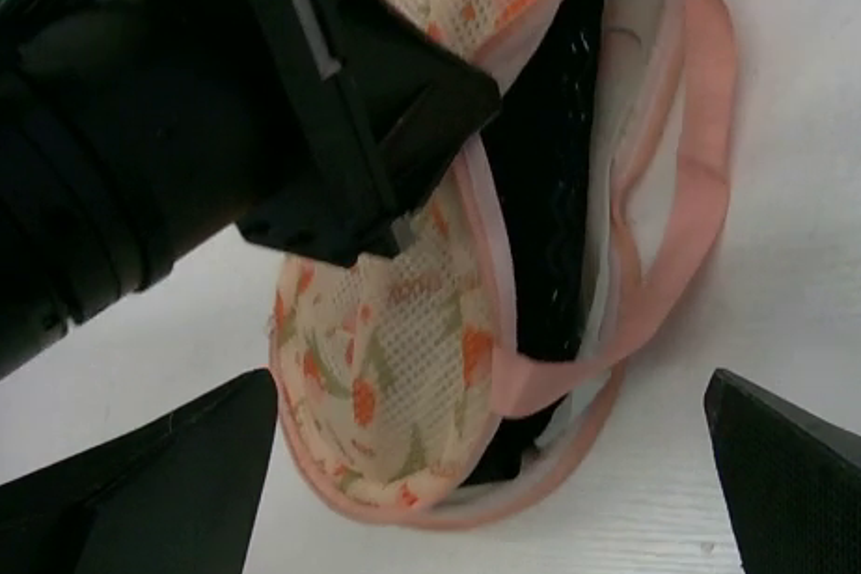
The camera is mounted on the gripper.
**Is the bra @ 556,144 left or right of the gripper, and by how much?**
2.5 cm to the right to line up with the bra @ 556,144.

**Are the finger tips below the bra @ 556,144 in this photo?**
Yes.

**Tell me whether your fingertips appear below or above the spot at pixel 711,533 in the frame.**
In the frame, the fingertips are above the spot at pixel 711,533.

